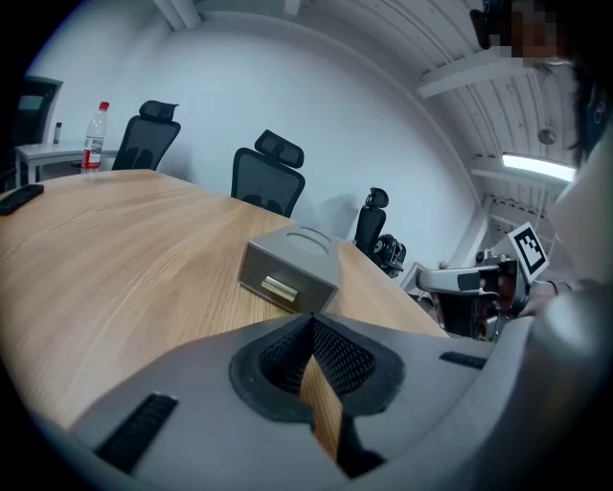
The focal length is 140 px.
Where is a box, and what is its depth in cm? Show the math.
Location: (290, 261)
Endpoints: (247, 243), (338, 288)
Apparent size = √((338 − 247)² + (288 − 243)²) = 102 px
Actual size ≈ 11.9 cm
Distance = focal length × actual size ÷ apparent size = 140 × 11.9 ÷ 102 = 16.3 cm
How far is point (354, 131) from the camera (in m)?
1.258
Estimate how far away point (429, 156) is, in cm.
146.3
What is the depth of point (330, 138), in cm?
126.0
